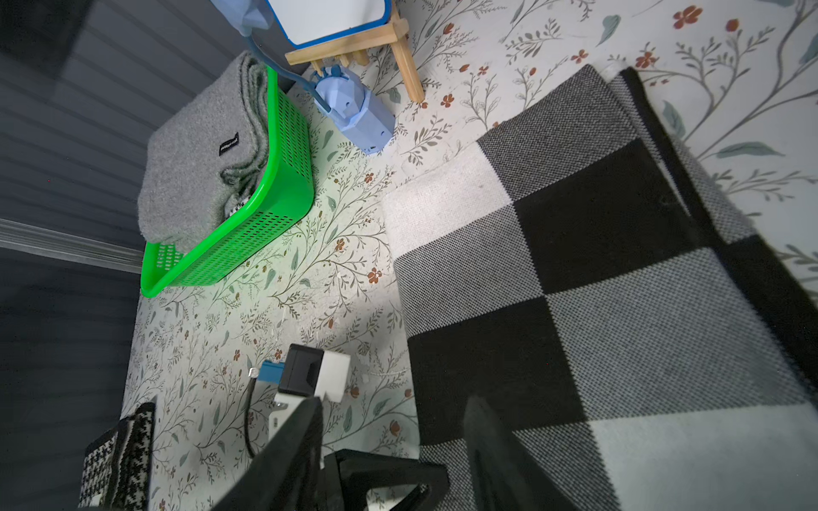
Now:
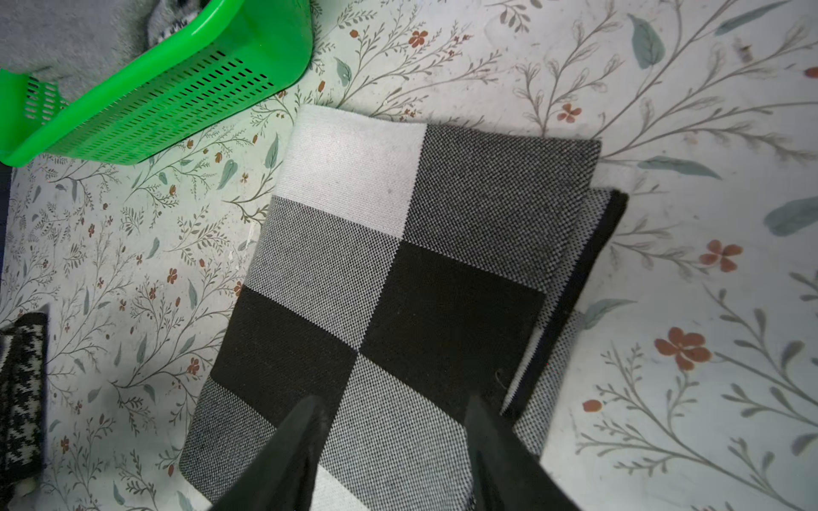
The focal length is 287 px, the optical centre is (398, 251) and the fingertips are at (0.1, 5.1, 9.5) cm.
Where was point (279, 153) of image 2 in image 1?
[299, 259]
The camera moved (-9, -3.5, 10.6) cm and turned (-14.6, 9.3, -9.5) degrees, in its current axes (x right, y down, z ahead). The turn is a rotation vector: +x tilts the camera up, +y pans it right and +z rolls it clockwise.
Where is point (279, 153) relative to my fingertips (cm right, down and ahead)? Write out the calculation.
Same point in image 1: (299, 259)
Lens distortion: small
With the camera's turn undone = (299, 259) rotated by (14.6, -9.3, 9.5) degrees = (245, 160)
Disparity in x = 245 - 279 = -34 px
Pixels from centre = 245 - 398 = -153 px
Depth = (focal length * move right - pixels from centre * move ahead) / disparity = (287 * (-9) - (-153) * 10.6) / (-34) = (-2583 - (-1621.8)) / (-34) = -961.2 / (-34) = 28.3 cm
Right of the camera: about -11.7 cm
Down from the camera: about -9.0 cm
From the fingertips = (right, down, depth) - fingertips = (-11.7, -9.0, 28.3) - (0.1, 5.1, 9.5) = (-11.8, -14.1, 18.8) cm
Between the fingers? no
